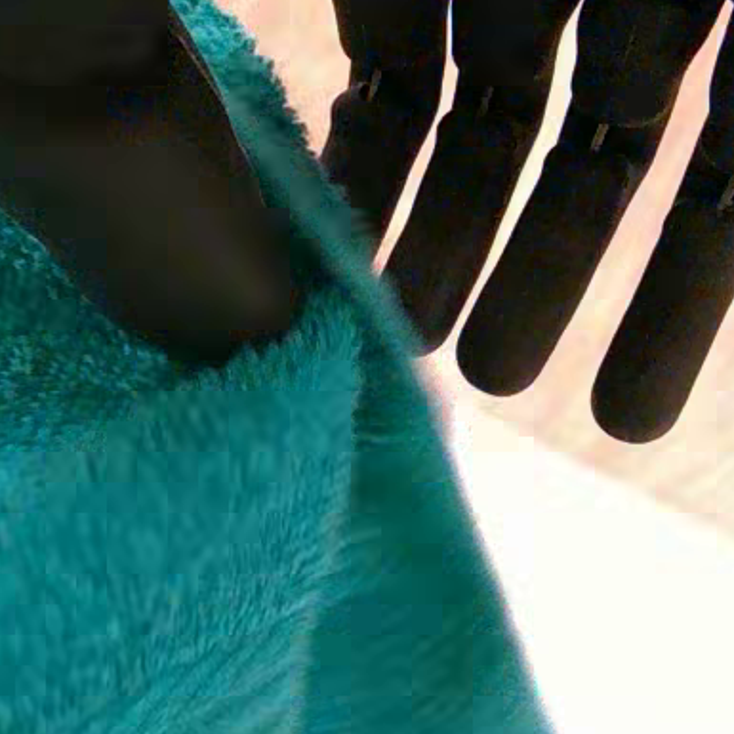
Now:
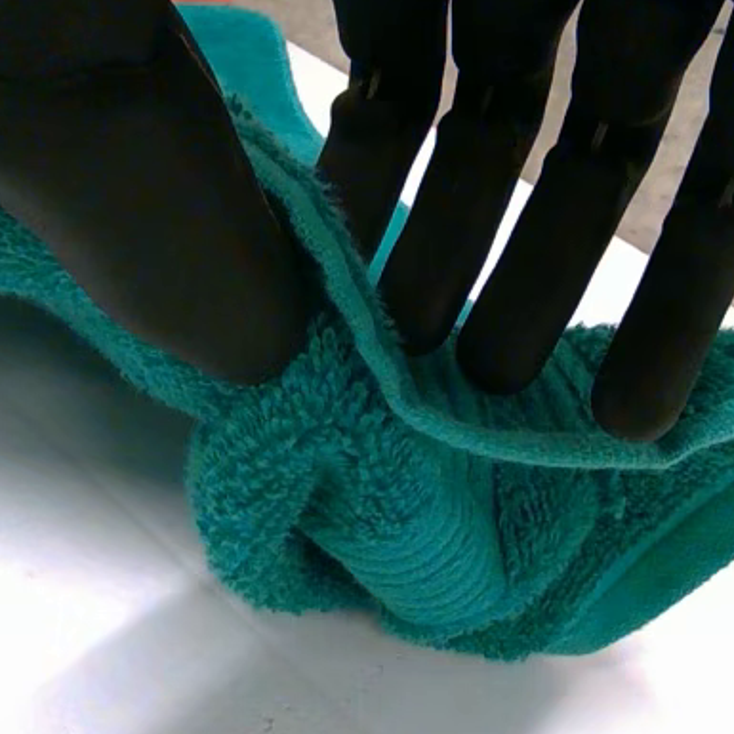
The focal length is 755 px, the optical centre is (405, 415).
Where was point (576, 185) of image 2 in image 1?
moved
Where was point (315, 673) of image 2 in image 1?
out of view
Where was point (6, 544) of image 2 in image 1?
out of view
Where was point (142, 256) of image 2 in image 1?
on the gripper
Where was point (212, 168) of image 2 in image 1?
on the gripper
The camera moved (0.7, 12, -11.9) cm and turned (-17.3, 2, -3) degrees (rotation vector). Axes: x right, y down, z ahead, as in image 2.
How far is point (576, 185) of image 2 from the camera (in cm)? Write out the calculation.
Same point in image 1: it moved, so can't triangulate
Estimated depth: about 12.7 cm
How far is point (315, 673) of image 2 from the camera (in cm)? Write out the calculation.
Same point in image 1: out of view, so can't triangulate
Estimated depth: about 17.2 cm
